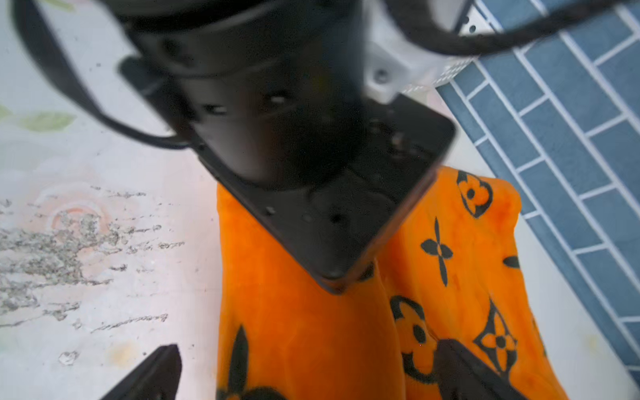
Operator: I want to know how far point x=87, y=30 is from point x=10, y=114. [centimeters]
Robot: about 9.7 centimeters
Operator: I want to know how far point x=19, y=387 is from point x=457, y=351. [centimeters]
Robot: about 21.1 centimeters
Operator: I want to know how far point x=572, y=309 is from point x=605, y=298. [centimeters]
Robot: about 5.8 centimeters
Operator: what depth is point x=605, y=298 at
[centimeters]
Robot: about 38.6 centimeters
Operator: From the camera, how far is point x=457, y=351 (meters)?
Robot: about 0.085 meters
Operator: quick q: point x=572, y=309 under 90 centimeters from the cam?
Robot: yes
